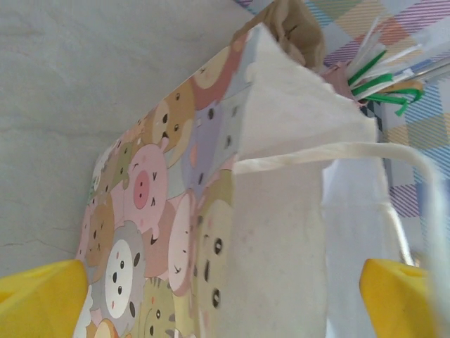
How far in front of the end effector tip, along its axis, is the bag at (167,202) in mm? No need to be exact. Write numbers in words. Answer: sixty-one millimetres
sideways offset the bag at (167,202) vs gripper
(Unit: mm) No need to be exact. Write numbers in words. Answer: left thirty millimetres
